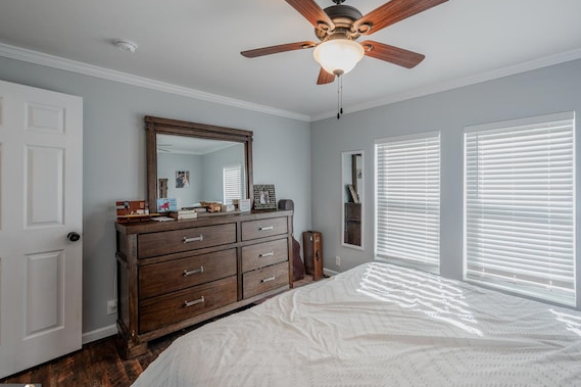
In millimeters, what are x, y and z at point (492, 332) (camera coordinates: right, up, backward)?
(932, -638, -1237)

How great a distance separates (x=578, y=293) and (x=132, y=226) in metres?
3.63

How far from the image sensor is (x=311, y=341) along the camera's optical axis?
3.95ft

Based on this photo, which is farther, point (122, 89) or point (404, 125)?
point (404, 125)

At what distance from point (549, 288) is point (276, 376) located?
259cm

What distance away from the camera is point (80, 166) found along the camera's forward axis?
2348 millimetres

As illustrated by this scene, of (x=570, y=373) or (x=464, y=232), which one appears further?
(x=464, y=232)

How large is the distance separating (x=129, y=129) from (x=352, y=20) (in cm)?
229

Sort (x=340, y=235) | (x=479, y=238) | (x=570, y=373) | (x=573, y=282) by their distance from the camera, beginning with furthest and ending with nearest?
(x=340, y=235), (x=479, y=238), (x=573, y=282), (x=570, y=373)

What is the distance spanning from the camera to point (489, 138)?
254cm

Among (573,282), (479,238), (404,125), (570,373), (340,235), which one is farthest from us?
(340,235)

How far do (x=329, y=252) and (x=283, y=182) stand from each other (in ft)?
4.02

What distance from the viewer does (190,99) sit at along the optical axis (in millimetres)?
3077

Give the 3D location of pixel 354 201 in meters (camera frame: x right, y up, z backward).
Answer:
(0.89, -0.11, -3.74)

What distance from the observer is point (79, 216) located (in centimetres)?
236

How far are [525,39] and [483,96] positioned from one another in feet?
2.25

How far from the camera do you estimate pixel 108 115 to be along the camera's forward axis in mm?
2597

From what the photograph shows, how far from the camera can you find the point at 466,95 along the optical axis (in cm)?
265

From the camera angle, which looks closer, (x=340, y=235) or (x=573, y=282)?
(x=573, y=282)

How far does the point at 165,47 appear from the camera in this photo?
6.95 feet

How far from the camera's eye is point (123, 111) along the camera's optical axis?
2.67 meters

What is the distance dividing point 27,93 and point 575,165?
4251mm

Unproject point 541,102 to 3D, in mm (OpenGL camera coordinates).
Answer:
(2145, 775, -2232)
